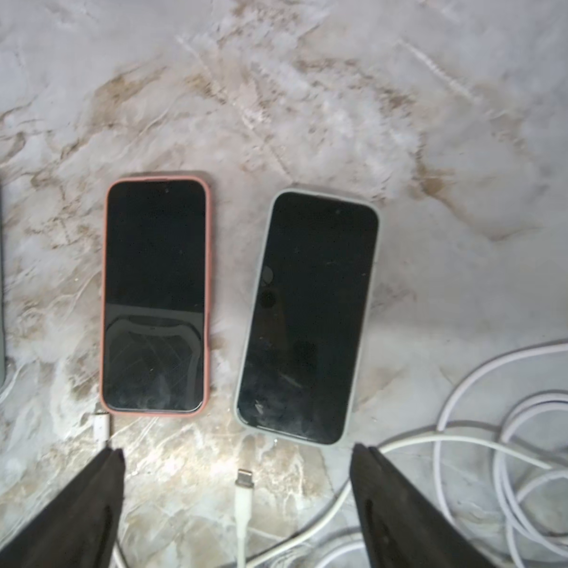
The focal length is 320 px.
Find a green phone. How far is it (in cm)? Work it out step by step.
Position in the image: (310, 317)
Endpoints: (253, 307), (362, 327)
Apparent size = sqrt((362 - 253)**2 + (327 - 307)**2) = 111 px
True size ~ 7.0 cm
Distance = focal length * true size / apparent size = 320 * 7.0 / 111 = 20.2 cm
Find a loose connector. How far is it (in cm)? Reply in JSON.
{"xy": [242, 480], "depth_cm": 20.7}
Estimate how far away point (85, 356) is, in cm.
22.4
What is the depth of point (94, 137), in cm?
23.4
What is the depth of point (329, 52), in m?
0.23
